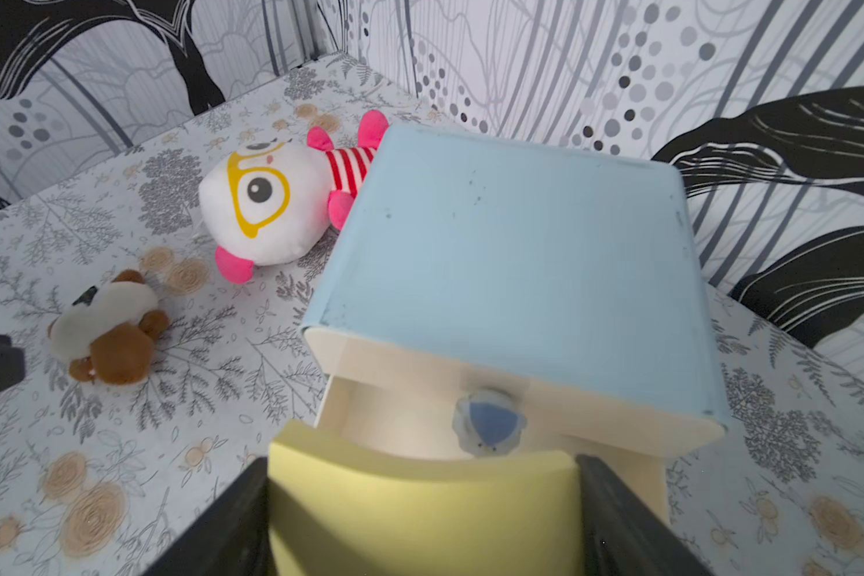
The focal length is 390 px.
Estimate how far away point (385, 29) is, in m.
0.512
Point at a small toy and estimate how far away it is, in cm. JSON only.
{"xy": [275, 192], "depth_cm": 32.8}
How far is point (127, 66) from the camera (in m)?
0.488
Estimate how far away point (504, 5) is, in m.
0.379
